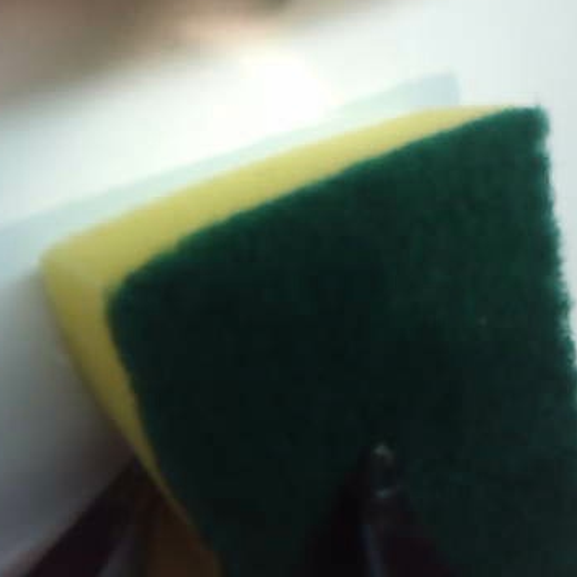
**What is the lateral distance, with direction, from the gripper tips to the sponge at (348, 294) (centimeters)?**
right: 1.1

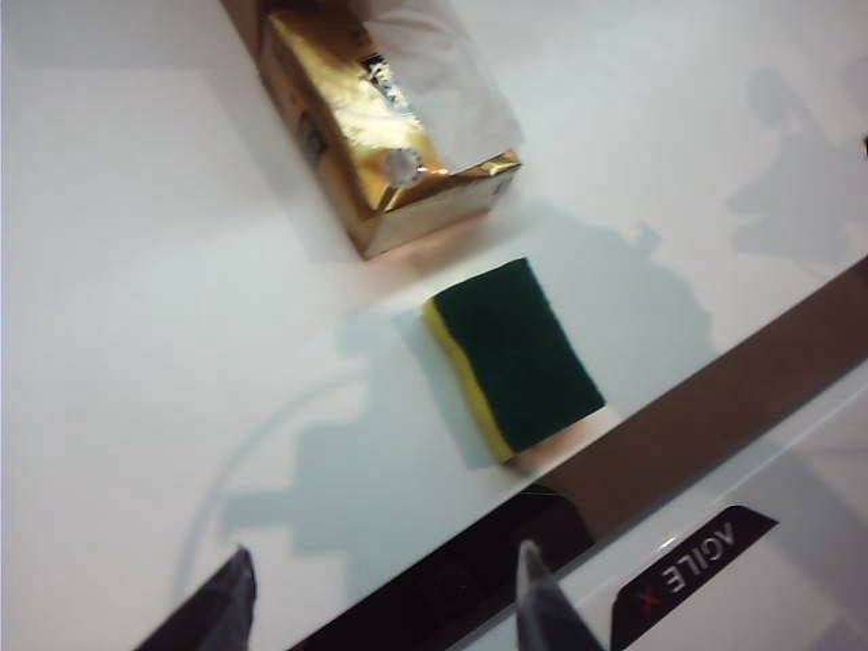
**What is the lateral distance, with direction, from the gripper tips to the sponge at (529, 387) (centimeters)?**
right: 5.5

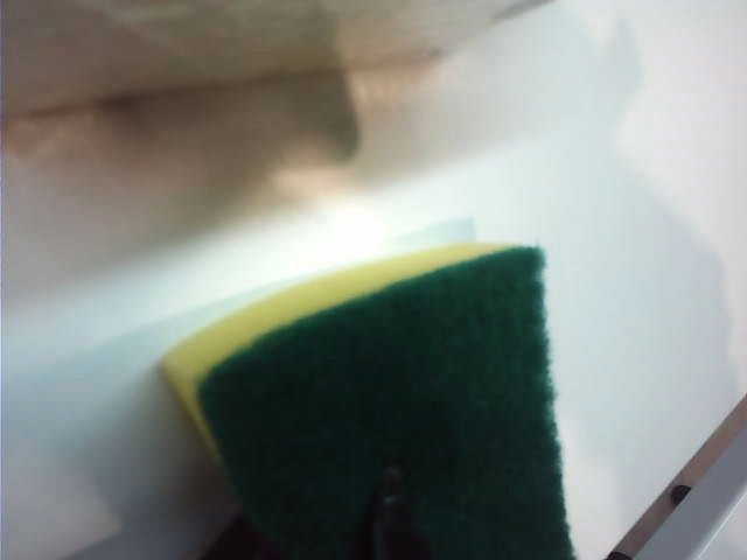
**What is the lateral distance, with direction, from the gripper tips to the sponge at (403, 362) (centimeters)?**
right: 1.3

